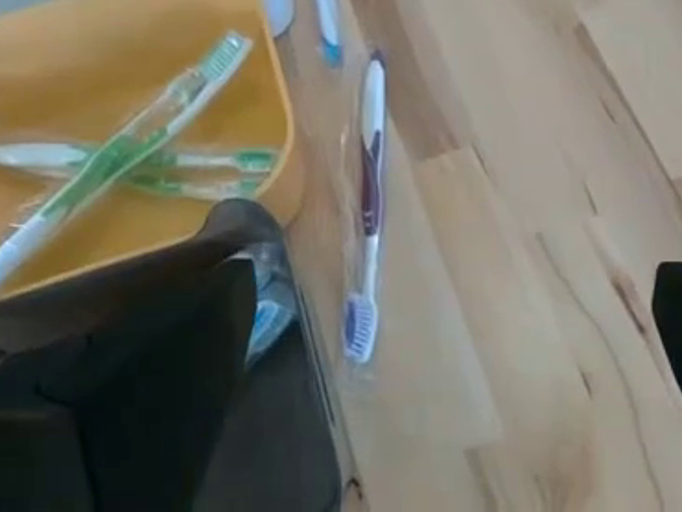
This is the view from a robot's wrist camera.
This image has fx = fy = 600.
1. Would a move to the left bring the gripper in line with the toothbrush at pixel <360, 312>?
yes
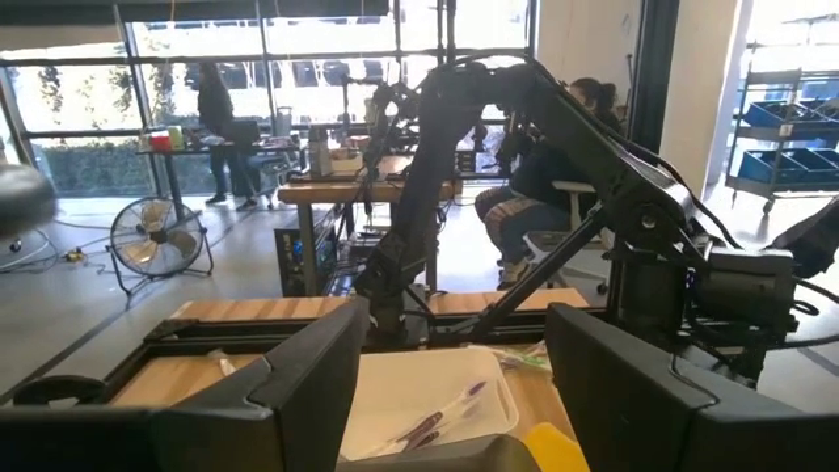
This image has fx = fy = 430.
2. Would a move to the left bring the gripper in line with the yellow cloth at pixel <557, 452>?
no
